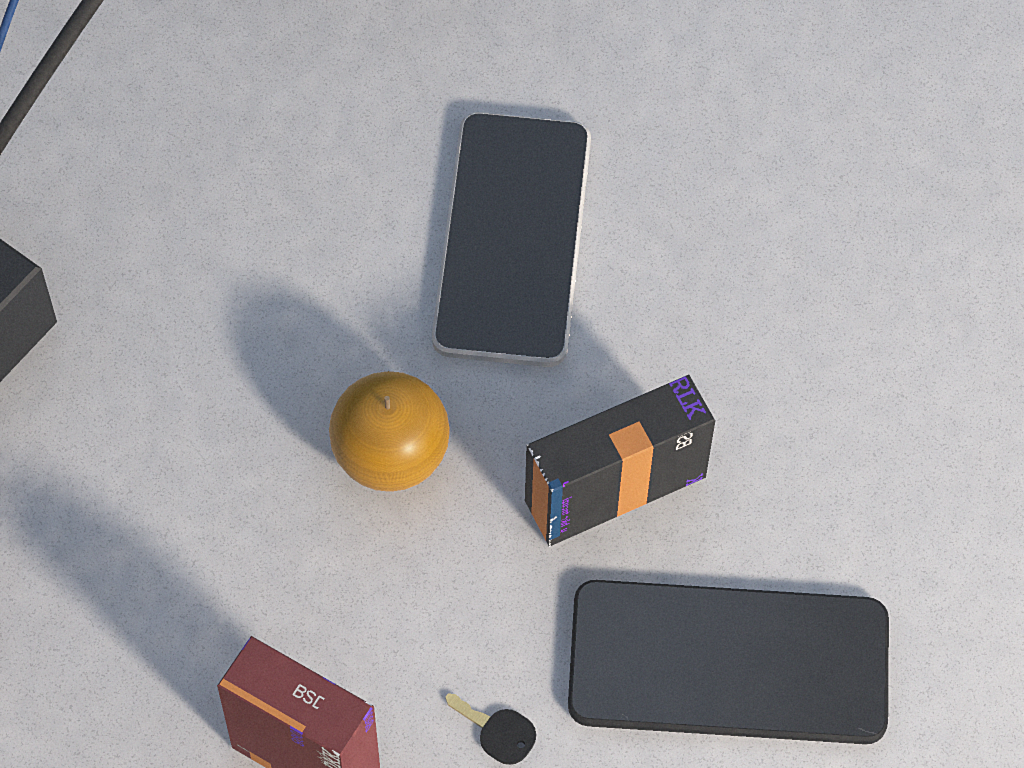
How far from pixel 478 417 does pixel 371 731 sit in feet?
0.68

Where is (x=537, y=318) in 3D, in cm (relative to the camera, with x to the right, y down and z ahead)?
(1.3, -3.4, 147.9)

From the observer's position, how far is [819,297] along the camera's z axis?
1.50m

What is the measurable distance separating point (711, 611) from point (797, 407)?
125 millimetres

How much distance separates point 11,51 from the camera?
1558 mm

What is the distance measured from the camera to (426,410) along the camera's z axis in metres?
1.41

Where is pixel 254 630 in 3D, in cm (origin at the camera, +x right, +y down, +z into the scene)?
(-12.7, 12.1, 141.0)

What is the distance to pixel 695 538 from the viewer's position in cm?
143.4

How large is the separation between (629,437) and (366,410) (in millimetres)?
130

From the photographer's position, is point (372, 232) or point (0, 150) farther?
point (372, 232)

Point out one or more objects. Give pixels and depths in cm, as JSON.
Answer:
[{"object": "box", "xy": [294, 714], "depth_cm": 129.8}]

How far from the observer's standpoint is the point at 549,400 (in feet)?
4.82

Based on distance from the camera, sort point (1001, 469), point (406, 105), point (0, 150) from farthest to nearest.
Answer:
point (406, 105) > point (1001, 469) > point (0, 150)

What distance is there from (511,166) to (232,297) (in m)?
0.16

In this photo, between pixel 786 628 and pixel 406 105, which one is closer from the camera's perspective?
pixel 786 628

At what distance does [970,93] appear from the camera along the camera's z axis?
1552 mm

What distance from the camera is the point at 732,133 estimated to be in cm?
153.9

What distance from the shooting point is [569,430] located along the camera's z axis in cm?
138.4
